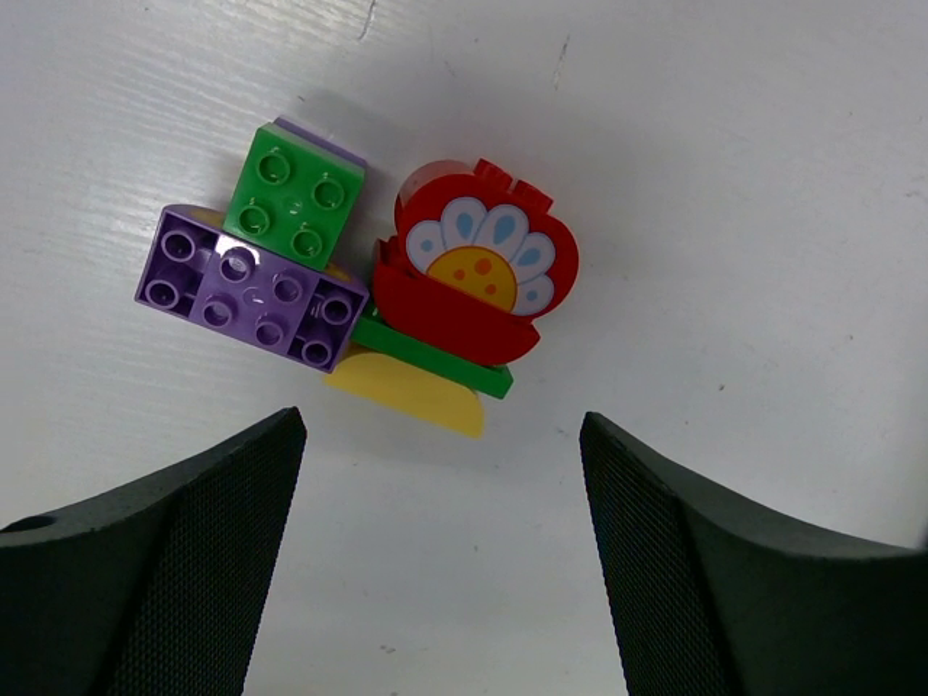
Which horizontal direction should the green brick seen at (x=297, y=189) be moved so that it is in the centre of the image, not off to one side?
right
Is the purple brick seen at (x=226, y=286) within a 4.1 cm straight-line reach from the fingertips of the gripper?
No
